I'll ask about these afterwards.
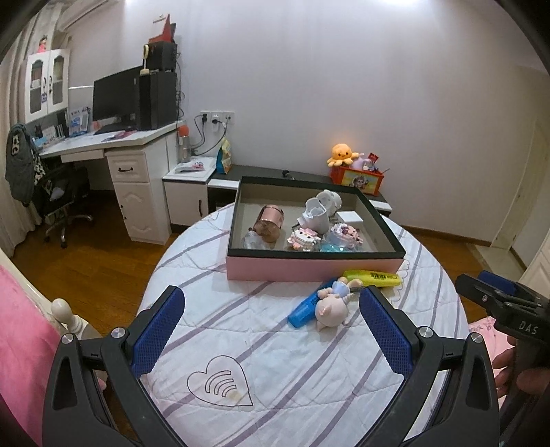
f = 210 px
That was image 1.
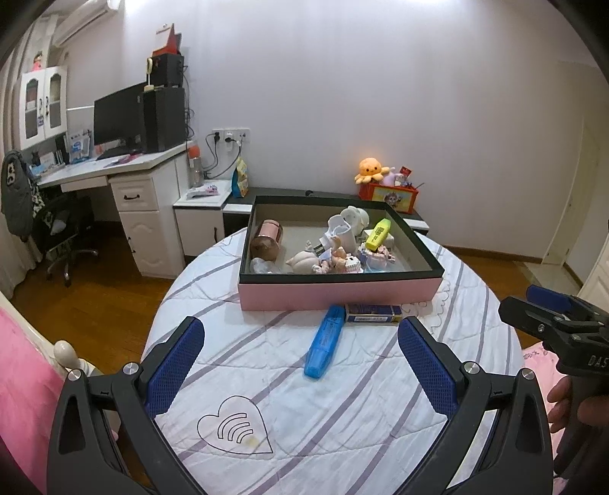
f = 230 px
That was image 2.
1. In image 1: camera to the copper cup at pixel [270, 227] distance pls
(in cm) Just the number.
34.3
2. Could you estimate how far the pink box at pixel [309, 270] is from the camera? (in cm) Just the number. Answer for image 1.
28.9
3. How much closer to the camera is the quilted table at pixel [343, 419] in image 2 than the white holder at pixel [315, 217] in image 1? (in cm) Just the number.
18.4
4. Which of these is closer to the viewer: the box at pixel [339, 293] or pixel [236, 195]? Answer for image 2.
box at pixel [339, 293]
